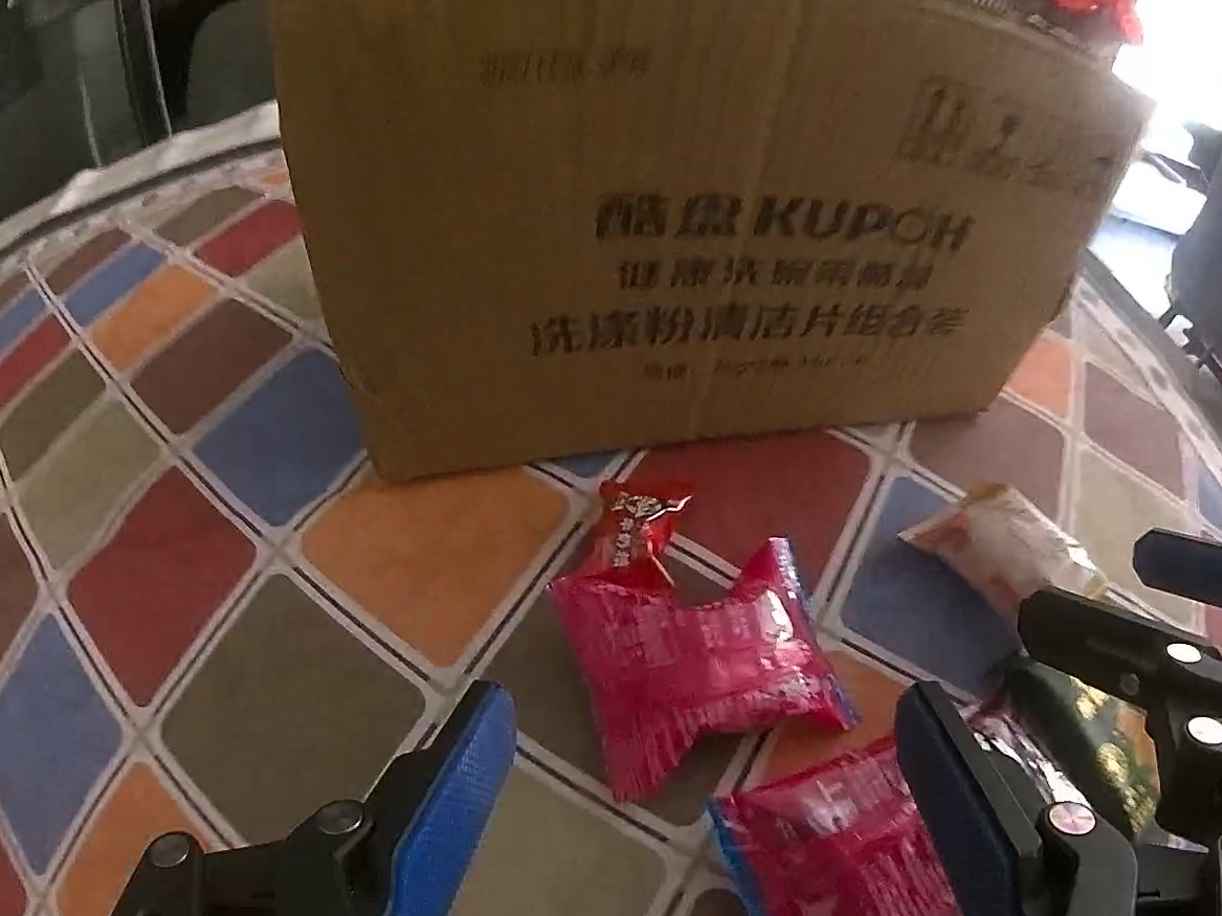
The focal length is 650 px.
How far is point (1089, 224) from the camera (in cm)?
16.1
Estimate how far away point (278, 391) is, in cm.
20.4
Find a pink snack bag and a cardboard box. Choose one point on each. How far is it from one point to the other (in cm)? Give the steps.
Pink snack bag: pixel (668, 669), depth ≈ 14.1 cm
Cardboard box: pixel (616, 186), depth ≈ 12.4 cm
Difference across the image ≈ 10.5 cm
Depth difference = 14.1 − 12.4 = 1.7 cm
Straight-line distance = √(difference across the image² + depth difference²) = √(10.5² + 1.7²) = 10.6 cm
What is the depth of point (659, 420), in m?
0.196
